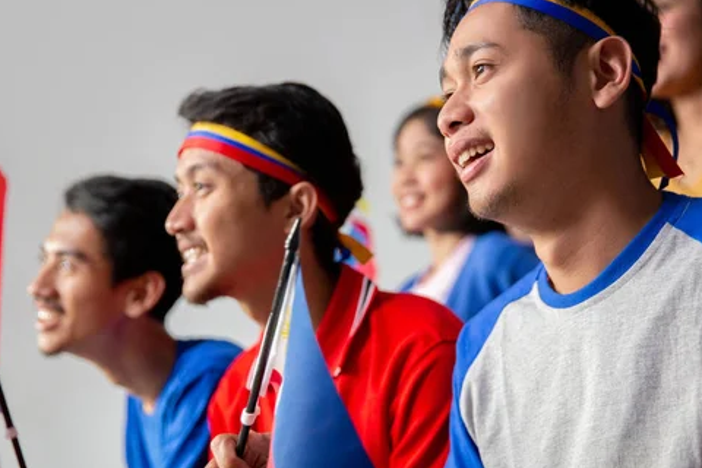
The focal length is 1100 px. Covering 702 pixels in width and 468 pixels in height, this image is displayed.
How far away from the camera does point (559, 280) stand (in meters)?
1.19

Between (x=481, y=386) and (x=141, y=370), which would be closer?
(x=481, y=386)

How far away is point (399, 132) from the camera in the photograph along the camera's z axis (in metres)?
2.81

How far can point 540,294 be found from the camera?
3.97 feet

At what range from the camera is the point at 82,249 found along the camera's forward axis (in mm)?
2052

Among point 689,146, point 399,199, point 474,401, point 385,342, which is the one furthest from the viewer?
point 399,199

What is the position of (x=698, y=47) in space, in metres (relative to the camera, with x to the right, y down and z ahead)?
(0.61, -0.33, 1.91)

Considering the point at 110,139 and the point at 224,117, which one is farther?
the point at 110,139

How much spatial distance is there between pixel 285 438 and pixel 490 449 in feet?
0.72

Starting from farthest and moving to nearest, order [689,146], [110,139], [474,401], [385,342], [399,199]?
[110,139], [399,199], [689,146], [385,342], [474,401]

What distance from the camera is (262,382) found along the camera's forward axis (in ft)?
3.98

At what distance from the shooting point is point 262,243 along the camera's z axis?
5.57 feet

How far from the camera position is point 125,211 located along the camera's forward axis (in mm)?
2086

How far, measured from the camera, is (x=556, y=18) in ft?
3.95

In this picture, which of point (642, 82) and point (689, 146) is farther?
point (689, 146)

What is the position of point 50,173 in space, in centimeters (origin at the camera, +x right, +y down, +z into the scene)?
(-93, -19, 342)

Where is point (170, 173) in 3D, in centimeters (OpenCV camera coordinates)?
(-55, -19, 338)

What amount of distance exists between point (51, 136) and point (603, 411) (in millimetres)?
2682

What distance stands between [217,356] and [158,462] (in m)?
0.21

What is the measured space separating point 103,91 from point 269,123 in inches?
73.5

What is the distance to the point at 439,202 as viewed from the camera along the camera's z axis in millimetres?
2638

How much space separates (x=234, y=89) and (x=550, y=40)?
0.70 m

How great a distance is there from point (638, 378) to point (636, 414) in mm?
35
